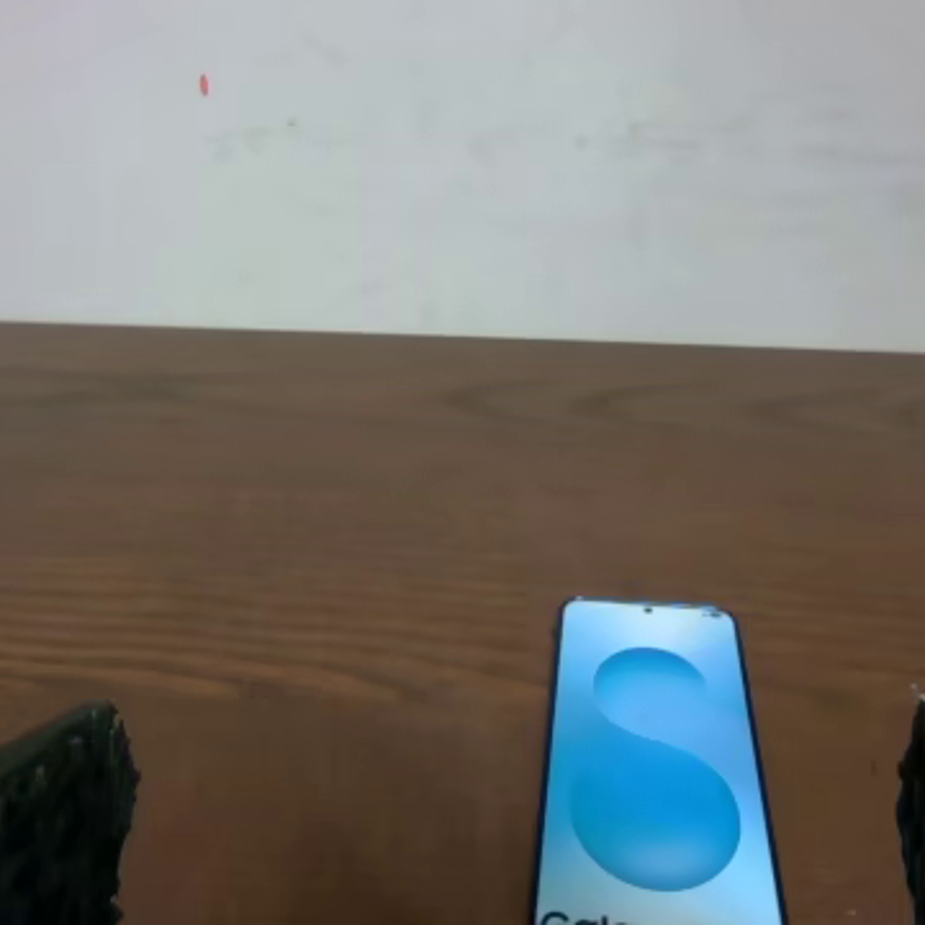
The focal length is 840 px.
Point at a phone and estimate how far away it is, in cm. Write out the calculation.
Location: (656, 826)
Opposite edges: (546, 761), (759, 761)
Size in the image = 759 − 546 = 213 px
Physical size ≈ 7.4 cm
Depth = focal length × physical size / size in the image = 840 × 7.4 / 213 = 29.2 cm
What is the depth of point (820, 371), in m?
0.594
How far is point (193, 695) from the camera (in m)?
0.315
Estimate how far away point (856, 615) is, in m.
0.370
